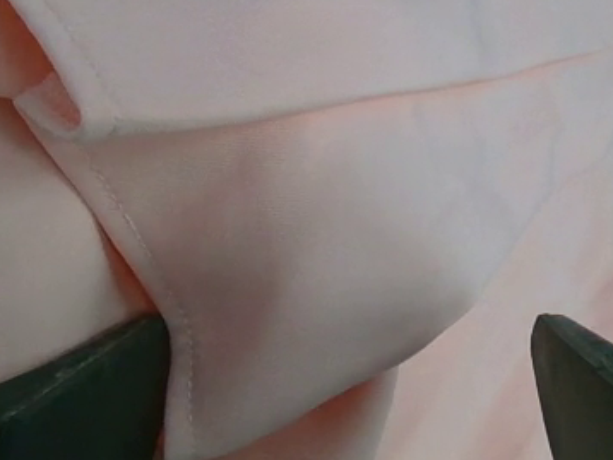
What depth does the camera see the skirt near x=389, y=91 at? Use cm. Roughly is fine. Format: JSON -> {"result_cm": 17}
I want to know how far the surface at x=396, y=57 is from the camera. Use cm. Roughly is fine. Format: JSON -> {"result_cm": 18}
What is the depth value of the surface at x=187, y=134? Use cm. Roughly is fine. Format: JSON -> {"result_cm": 14}
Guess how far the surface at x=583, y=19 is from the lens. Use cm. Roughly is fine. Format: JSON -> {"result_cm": 27}
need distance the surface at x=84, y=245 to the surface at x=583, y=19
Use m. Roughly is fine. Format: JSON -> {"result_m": 0.23}
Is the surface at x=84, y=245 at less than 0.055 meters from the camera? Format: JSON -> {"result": false}
